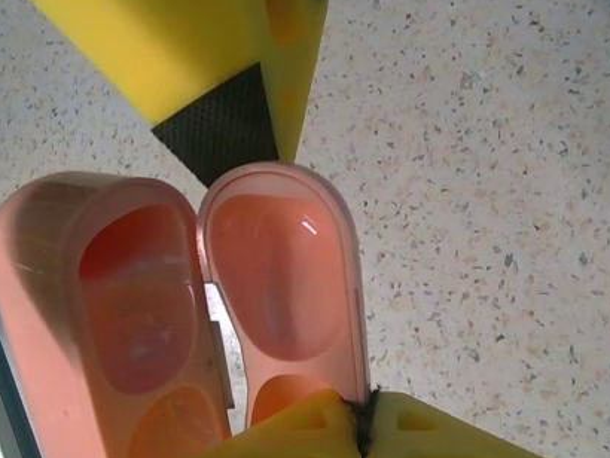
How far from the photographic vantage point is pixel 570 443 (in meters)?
0.20

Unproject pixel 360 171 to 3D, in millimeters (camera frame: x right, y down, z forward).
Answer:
(24, -24, 246)

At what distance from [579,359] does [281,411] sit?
15.6 cm

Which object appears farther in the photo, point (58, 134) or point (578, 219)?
point (58, 134)

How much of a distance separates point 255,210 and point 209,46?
2.8 cm

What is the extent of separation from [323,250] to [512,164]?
158mm

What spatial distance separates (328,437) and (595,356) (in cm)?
15.9

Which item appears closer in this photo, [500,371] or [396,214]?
[500,371]

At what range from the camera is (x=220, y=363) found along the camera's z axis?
9.5cm

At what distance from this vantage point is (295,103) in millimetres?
101

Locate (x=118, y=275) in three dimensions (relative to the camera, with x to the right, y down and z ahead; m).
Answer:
(-0.026, 0.007, 0.085)

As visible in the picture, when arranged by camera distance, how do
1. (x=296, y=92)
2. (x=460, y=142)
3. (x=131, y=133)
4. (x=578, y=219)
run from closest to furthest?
(x=296, y=92), (x=578, y=219), (x=460, y=142), (x=131, y=133)

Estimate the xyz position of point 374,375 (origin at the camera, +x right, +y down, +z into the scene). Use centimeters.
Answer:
(2.9, 6.0, 23.9)

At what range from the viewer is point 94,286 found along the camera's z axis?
83mm

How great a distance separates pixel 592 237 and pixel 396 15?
0.12 m

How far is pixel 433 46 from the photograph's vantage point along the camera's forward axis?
233mm

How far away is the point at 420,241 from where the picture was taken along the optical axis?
23.2 centimetres

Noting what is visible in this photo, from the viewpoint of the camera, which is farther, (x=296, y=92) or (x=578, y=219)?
(x=578, y=219)

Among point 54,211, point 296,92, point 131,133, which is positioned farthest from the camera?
point 131,133

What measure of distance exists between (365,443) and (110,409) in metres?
0.04

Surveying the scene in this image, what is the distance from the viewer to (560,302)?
20.4 cm

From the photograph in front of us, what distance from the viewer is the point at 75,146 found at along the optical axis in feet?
1.09

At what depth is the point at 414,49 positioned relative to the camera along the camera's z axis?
0.24m
